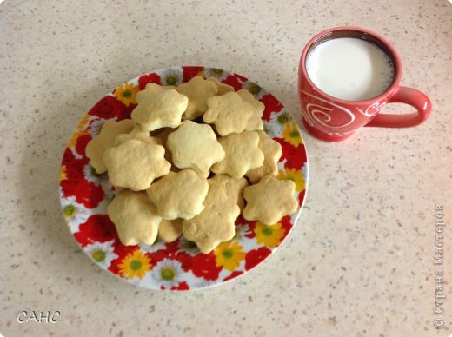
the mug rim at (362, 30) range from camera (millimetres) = 538
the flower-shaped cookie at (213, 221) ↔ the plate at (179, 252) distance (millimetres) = 40
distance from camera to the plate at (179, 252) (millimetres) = 520
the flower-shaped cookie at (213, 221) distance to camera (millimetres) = 516
